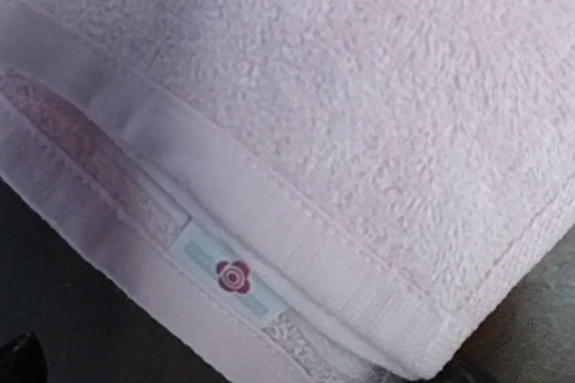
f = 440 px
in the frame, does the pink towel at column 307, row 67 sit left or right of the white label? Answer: right
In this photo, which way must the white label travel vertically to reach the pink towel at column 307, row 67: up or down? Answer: up
